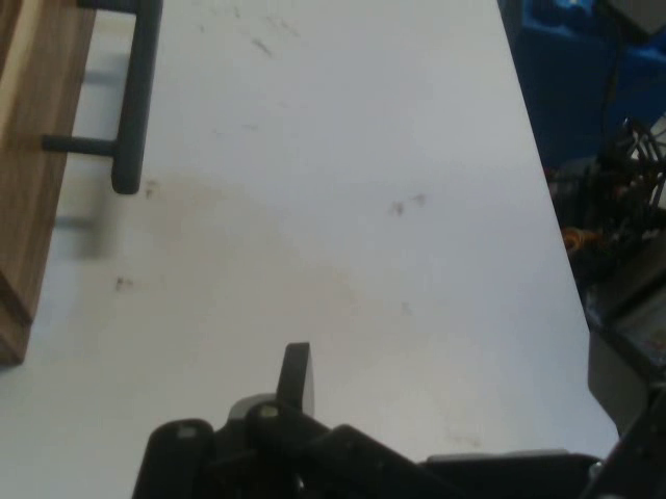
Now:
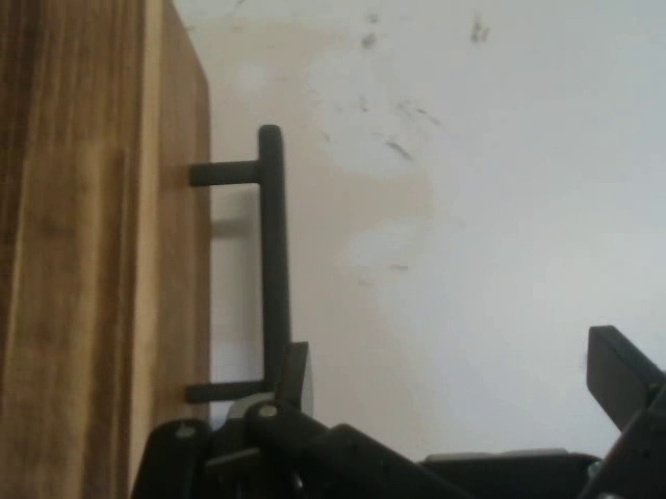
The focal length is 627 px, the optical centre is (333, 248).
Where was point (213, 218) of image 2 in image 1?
[88, 68]
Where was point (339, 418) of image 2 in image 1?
[182, 229]
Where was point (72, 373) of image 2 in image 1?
out of view
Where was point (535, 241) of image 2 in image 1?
[366, 126]
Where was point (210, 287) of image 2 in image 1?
[76, 117]
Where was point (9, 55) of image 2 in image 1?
out of view
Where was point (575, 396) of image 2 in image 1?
[386, 234]
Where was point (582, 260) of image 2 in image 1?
[400, 144]
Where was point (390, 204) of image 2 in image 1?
[250, 83]
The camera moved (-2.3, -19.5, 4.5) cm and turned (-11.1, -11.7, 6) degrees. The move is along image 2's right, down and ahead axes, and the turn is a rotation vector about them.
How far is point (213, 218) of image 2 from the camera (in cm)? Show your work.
Match in image 1: (88, 68)
Lens distortion: small
Without the rotation = (88, 68) rotated by (11.1, 11.7, -6) degrees = (191, -36)
Disparity in y = -36 - 218 = -254 px
Pixels from centre = -36 - 248 = -284 px
Depth = (focal length * move down - pixels from centre * move ahead) / disparity = (627 * (-19.5) - (-284) * 4.5) / (-254) = (-12226.5 - (-1278)) / (-254) = -10948.5 / (-254) = 43.1 cm
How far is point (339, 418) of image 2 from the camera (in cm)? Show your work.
Match in image 1: (182, 229)
Lens distortion: small
Without the rotation = (182, 229) rotated by (11.1, 11.7, -6) degrees = (304, 117)
Disparity in y = 117 - 418 = -301 px
Pixels from centre = 117 - 248 = -131 px
Depth = (focal length * move down - pixels from centre * move ahead) / disparity = (627 * (-19.5) - (-131) * 4.5) / (-301) = (-12226.5 - (-589.5)) / (-301) = -11637 / (-301) = 38.7 cm
